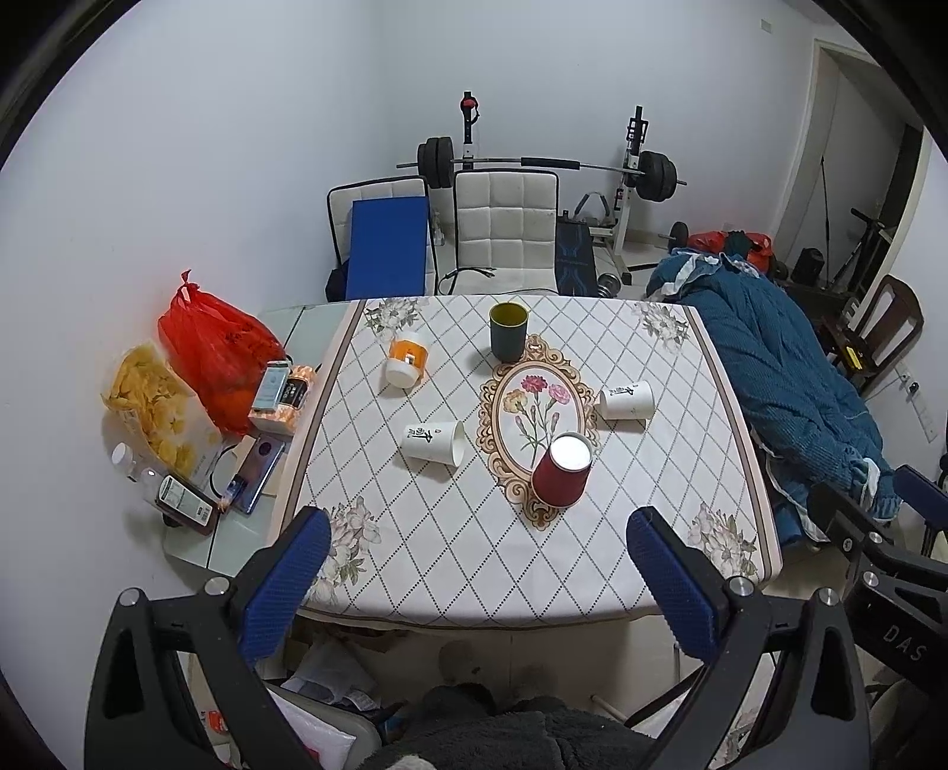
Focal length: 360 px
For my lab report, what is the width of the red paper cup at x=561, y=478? 2.9 inches.
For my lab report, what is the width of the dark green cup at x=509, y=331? 2.7 inches.
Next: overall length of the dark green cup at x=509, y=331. 4.8 inches.
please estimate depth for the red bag 22.7 inches.
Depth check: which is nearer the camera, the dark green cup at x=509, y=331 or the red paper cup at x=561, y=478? The red paper cup.
